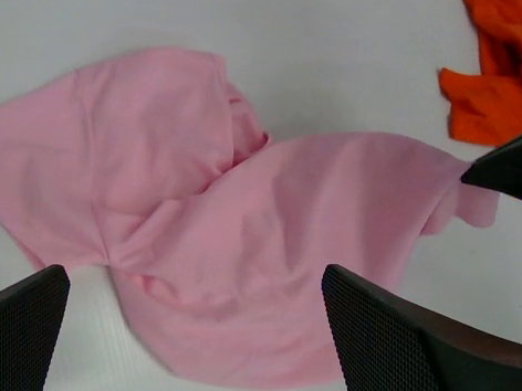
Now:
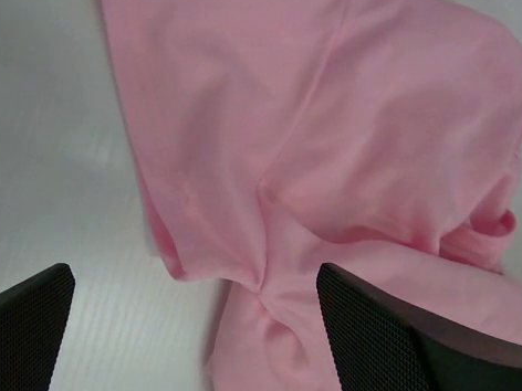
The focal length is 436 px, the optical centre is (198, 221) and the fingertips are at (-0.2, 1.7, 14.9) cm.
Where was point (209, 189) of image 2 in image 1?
[55, 218]
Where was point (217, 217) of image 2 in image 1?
[65, 232]
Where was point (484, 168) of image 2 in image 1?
[219, 116]
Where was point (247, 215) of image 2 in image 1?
[83, 222]
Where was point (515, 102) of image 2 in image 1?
[207, 75]
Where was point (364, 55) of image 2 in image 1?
[108, 101]
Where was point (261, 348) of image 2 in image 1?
[145, 297]
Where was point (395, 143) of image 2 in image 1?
[155, 133]
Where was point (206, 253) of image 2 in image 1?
[62, 254]
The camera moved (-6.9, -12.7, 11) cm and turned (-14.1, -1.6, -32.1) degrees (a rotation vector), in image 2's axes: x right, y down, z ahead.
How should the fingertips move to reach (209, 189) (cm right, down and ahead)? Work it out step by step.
Same point in image 1: (55, 218)
Lens distortion: small
Without the rotation = (55, 218) rotated by (14.1, 1.6, 32.1) degrees = (115, 37)
Parallax in y = 37 - 189 = -152 px
Pixels from centre = 37 - 221 = -184 px
Depth = (focal length × move down - pixels from centre × move ahead) / parallax = (436 × (-12.7) - (-184) × 11) / (-152) = (-5537.2 - (-2024)) / (-152) = -3513.2 / (-152) = 23.1 cm
Right of the camera = (x - centre x) × depth / focal length = (209 - 198) × 23.1 / 436 = 0.6 cm
Down from the camera = (y - centre y) × depth / focal length = (189 - 221) × 23.1 / 436 = -1.7 cm
From the fingertips = (right, down, depth) - fingertips = (0.6, -1.7, 23.1) - (-0.2, 1.7, 14.9) = (0.8, -3.4, 8.2) cm
Between the fingers? no
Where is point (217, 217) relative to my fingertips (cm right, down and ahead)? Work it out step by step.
Same point in image 1: (65, 232)
Lens distortion: small
Without the rotation = (65, 232) rotated by (14.1, 1.6, 32.1) degrees = (117, 56)
Parallax in y = 56 - 217 = -161 px
Pixels from centre = 56 - 221 = -165 px
Depth = (focal length × move down - pixels from centre × move ahead) / parallax = (436 × (-12.7) - (-165) × 11) / (-161) = (-5537.2 - (-1815)) / (-161) = -3722.2 / (-161) = 23.1 cm
Right of the camera = (x - centre x) × depth / focal length = (217 - 198) × 23.1 / 436 = 1.0 cm
Down from the camera = (y - centre y) × depth / focal length = (217 - 221) × 23.1 / 436 = -0.2 cm
From the fingertips = (right, down, depth) - fingertips = (1.0, -0.2, 23.1) - (-0.2, 1.7, 14.9) = (1.2, -1.9, 8.2) cm
Between the fingers? no
